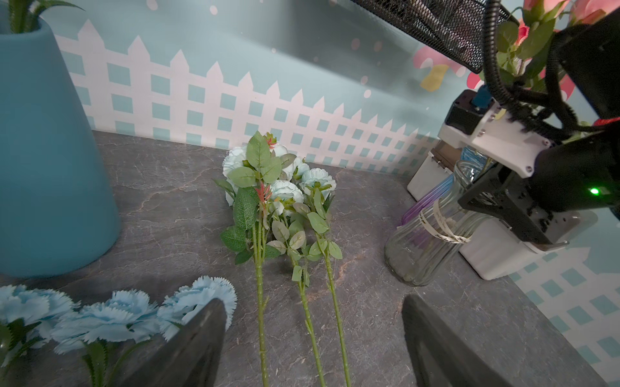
Would it be false to say the blue flower located at (181, 307) is to the right of the teal vase from the camera's view?
No
Measuring in pixels up from the bottom edge of the photo, is the teal vase at a lesser height than the blue flower located at (181, 307)?
No
If the two objects switched spots, which would shift right in the camera's view, the teal vase or the blue flower located at (181, 307)?
The teal vase
In a top-to-bottom list of what's in the photo, would the blue flower located at (181, 307) be placed after the teal vase?
Yes
